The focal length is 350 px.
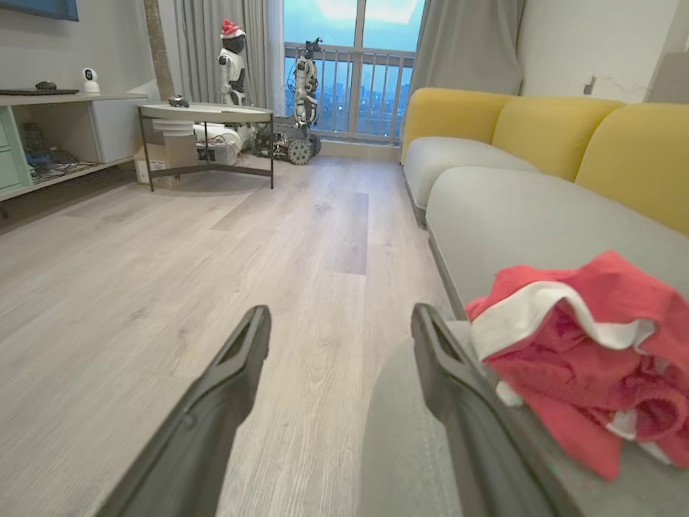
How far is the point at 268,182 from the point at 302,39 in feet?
6.225

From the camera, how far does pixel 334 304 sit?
116.4 cm

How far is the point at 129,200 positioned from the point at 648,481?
2256 millimetres

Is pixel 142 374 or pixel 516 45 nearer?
pixel 142 374

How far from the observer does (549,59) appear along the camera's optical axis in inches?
100.99

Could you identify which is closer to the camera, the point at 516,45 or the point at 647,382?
the point at 647,382

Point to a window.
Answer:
(354,64)

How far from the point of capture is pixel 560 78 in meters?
2.394

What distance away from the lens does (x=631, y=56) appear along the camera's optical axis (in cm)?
172.7

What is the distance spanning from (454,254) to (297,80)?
8.592 ft

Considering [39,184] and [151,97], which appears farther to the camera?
[151,97]

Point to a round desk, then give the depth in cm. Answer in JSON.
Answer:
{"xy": [207, 111], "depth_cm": 197.9}

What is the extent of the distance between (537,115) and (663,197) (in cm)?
107.3

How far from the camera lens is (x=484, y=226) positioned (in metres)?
0.975

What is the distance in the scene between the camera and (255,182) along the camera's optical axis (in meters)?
2.472

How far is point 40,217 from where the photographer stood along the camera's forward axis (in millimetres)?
1670

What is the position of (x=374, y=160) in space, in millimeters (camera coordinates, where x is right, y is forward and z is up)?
(300, 3604, 969)

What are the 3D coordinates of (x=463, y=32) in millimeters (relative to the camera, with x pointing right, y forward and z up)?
(1037, 3116, 1954)

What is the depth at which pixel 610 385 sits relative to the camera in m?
0.282
